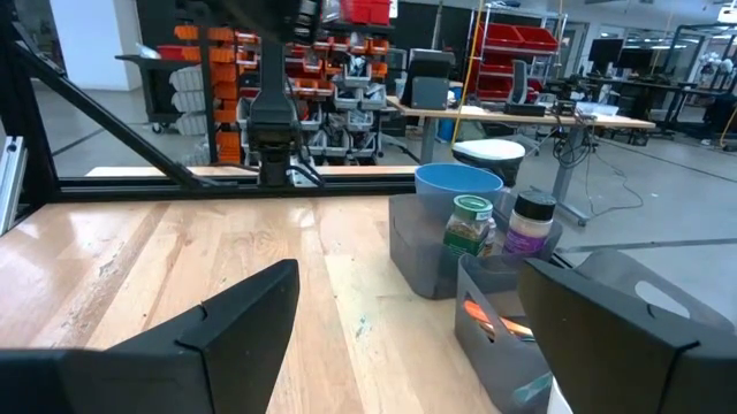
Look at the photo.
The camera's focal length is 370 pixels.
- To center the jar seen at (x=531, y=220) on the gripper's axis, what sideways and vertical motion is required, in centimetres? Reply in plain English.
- You'd move 17.9 centimetres to the right and 11.1 centimetres down.
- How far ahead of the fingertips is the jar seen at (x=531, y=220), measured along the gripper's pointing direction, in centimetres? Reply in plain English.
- Something like 31.0 centimetres.
